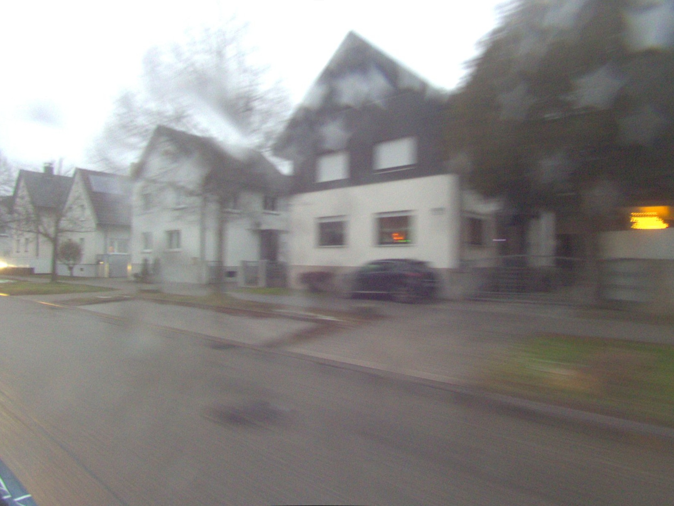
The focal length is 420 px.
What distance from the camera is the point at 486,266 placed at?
17.6m

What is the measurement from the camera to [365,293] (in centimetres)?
1476

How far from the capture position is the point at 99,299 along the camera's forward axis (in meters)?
17.7

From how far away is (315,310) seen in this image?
12944 mm

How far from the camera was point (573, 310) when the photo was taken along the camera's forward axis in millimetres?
12490

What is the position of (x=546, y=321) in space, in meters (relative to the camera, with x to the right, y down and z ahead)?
(4.95, 1.57, 10.14)

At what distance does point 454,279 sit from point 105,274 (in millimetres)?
28682

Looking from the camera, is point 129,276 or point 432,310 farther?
point 129,276

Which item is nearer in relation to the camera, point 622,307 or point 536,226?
point 622,307

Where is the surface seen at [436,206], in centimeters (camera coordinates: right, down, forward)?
(361, -165, 1548)

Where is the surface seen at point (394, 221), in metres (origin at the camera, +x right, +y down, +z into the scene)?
(2.31, -1.23, 17.06)

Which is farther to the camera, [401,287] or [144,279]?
[144,279]

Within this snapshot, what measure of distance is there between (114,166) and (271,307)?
245 inches

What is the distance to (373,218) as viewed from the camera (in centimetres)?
1715

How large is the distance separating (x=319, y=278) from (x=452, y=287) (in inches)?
208

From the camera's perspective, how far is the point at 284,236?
2838cm

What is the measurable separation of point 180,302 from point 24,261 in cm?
3822

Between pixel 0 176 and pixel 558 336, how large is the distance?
4179 cm

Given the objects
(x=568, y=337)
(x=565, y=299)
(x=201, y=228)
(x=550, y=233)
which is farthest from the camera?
(x=201, y=228)

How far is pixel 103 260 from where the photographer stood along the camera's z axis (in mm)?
33262

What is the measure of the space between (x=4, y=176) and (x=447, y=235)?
124 ft

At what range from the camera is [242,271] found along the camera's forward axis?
22212 mm

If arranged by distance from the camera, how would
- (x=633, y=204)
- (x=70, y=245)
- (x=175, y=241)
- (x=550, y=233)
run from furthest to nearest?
(x=70, y=245)
(x=175, y=241)
(x=550, y=233)
(x=633, y=204)
